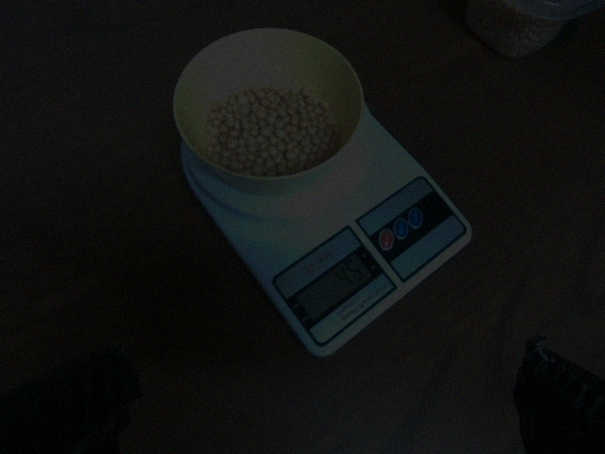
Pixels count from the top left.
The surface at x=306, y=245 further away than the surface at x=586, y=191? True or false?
false

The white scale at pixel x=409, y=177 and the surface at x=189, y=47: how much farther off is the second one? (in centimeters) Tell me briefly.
Around 8.1 cm, I think.

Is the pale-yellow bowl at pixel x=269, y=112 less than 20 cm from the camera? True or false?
false

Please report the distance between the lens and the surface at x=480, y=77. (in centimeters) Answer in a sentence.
The surface at x=480, y=77 sits about 38.4 cm away.

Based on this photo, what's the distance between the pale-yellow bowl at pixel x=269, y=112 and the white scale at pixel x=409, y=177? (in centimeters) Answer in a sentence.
It's about 11.4 cm.

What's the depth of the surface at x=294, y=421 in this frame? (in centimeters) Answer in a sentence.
I'd estimate 25.7 cm.

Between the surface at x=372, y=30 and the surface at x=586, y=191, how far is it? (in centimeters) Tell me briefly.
~25.1 cm

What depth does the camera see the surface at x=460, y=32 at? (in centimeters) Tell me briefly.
41.0 cm.

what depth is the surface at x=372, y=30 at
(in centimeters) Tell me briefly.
Approximately 40.6 cm.

